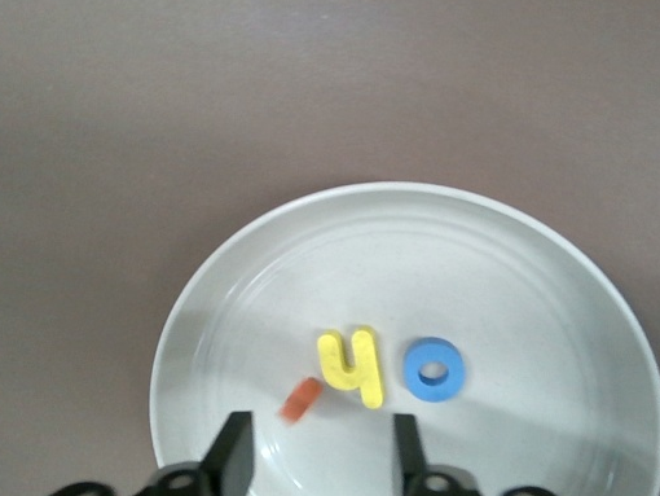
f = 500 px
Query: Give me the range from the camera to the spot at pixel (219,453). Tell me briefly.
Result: Approximately 5.2 inches.
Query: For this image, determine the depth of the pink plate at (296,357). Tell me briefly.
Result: I'd need a view that shows the pink plate, and this one doesn't.
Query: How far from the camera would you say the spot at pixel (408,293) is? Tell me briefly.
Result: Around 7.9 inches.
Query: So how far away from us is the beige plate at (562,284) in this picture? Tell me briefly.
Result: Somewhere near 7.0 inches.
